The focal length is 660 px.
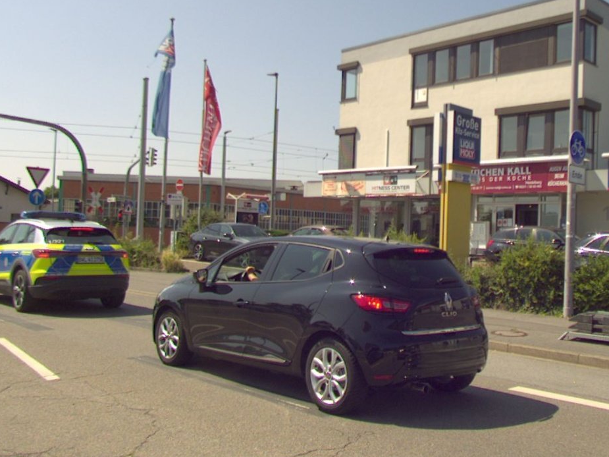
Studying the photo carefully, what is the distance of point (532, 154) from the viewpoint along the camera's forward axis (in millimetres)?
26815

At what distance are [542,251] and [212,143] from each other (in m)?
17.2

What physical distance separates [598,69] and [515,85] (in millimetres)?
3341

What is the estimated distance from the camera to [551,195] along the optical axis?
24729mm

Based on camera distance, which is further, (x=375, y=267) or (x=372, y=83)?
(x=372, y=83)

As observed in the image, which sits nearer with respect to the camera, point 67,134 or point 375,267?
point 375,267

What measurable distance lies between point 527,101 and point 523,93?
0.40m

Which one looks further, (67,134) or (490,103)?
(67,134)

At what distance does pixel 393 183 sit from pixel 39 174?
1440cm

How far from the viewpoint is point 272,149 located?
31.9 m

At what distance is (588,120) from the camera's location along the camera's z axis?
28187 mm

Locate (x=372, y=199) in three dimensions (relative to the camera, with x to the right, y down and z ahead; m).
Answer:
(3.41, -1.38, 32.34)

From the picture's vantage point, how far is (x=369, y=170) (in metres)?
33.8

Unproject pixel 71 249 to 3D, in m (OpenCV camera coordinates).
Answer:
(-4.00, 0.35, 11.65)

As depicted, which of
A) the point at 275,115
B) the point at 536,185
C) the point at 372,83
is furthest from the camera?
the point at 275,115

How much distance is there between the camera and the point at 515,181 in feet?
80.3

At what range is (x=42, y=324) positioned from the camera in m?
10.9

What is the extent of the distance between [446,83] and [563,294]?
66.8 feet

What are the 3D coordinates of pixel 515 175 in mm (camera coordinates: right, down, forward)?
(8057, -1978, 24539)

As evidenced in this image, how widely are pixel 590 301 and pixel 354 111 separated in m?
24.9

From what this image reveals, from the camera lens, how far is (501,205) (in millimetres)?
26390

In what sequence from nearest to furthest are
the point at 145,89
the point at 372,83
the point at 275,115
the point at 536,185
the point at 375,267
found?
the point at 375,267, the point at 536,185, the point at 145,89, the point at 372,83, the point at 275,115

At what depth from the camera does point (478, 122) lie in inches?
597
